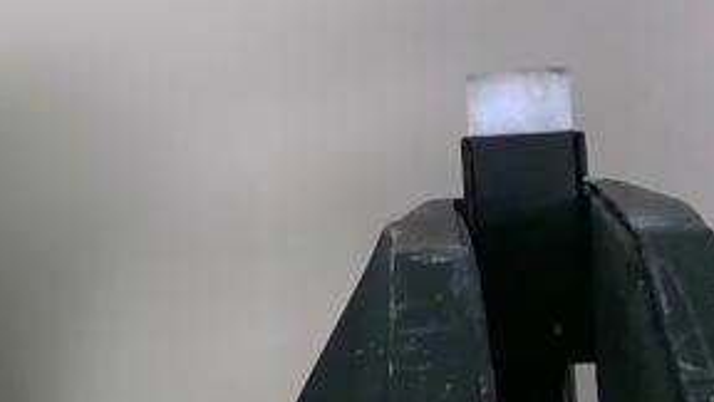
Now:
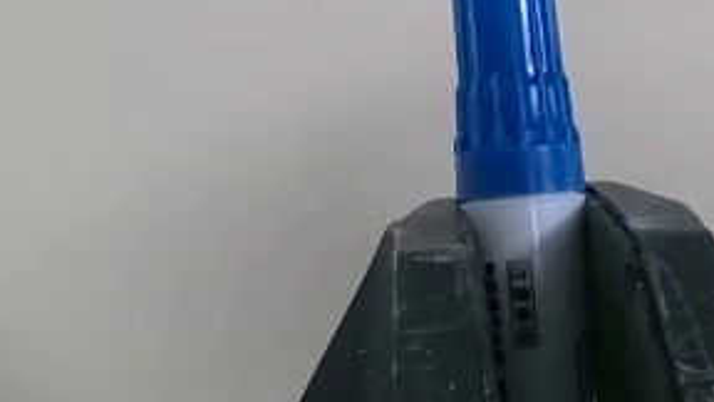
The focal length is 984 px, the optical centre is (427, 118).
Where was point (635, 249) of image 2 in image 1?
on the gripper
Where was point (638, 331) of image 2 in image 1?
on the gripper
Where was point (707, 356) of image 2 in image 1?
on the gripper
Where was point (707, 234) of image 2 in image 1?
on the gripper
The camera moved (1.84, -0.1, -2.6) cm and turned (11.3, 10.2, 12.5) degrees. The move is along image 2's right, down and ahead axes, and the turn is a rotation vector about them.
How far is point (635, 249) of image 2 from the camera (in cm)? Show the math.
Match in image 1: it moves with the camera, so can't triangulate
Depth by eye ≈ 8.1 cm
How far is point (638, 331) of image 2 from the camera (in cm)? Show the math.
Match in image 1: it moves with the camera, so can't triangulate
Depth by eye ≈ 7.5 cm
